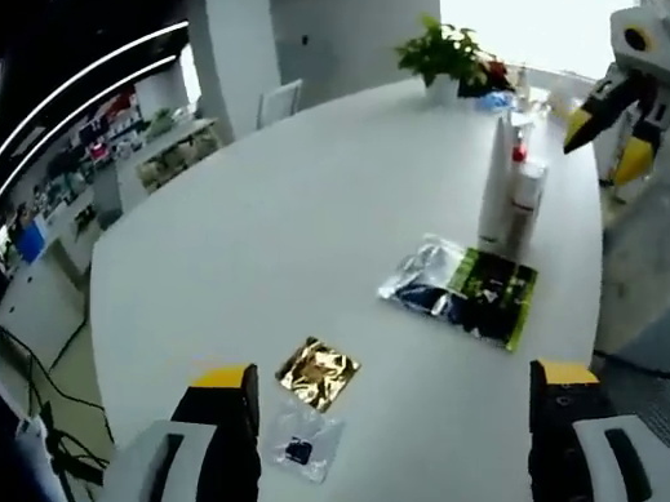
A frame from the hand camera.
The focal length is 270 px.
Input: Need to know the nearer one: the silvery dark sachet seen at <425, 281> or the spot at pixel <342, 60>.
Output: silvery dark sachet seen at <425, 281>
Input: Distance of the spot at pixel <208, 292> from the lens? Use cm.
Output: 37.1
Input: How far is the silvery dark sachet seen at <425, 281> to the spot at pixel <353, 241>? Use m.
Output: 0.123
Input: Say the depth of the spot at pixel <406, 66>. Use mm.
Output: 883
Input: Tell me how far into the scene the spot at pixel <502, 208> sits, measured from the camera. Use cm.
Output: 24.9
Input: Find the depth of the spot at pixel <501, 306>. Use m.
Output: 0.245
